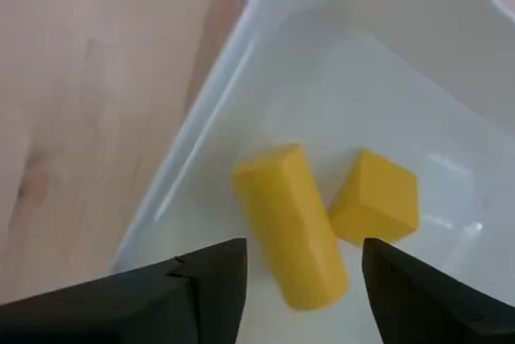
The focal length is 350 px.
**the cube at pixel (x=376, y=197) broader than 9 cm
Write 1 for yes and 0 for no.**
0

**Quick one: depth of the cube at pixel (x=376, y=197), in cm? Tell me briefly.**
About 15.0 cm.

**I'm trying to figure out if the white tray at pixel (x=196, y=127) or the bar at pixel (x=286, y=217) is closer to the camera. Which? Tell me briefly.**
Looks like the bar.

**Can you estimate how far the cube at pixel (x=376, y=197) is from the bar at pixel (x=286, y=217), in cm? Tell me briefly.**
Around 4.4 cm, point to point.

